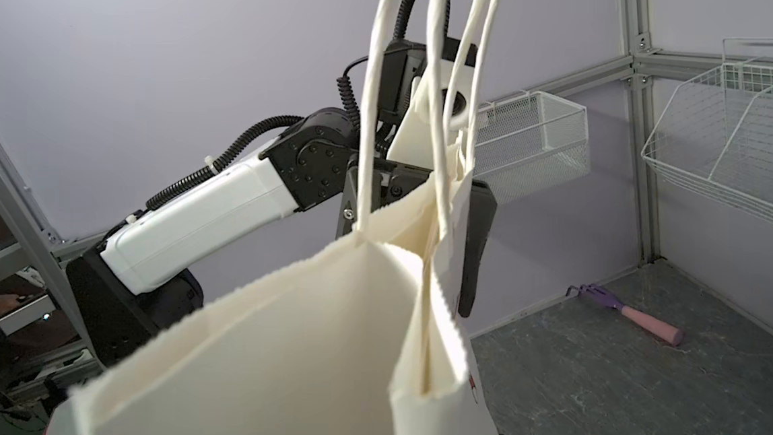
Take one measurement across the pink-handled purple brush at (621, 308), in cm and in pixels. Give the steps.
Real span ≈ 20.7 cm
Edge pixels: (574, 286), (682, 337)
Span in pixels = sqrt((682 - 574)^2 + (337 - 286)^2) = 119 px
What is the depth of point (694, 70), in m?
0.701
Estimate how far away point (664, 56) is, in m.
0.754
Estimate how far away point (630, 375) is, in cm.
71.1
